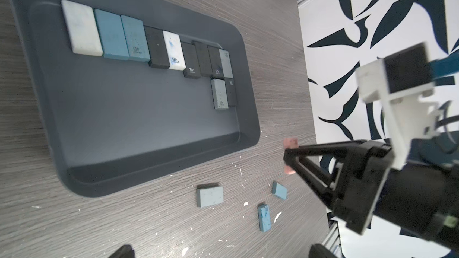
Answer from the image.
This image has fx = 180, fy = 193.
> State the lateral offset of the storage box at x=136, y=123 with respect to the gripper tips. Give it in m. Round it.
Left by 0.10 m.
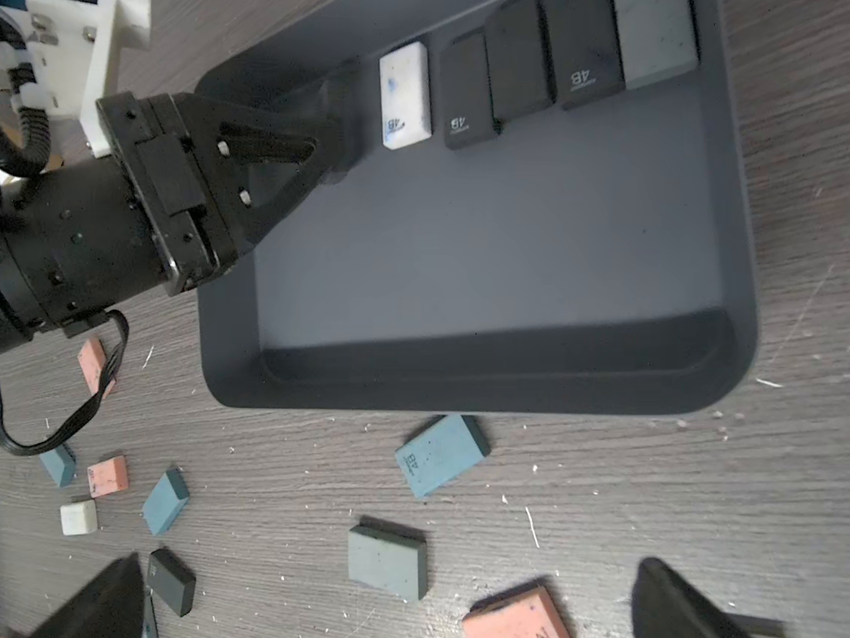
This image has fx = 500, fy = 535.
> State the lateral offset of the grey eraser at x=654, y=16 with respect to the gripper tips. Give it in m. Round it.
Right by 0.10 m.
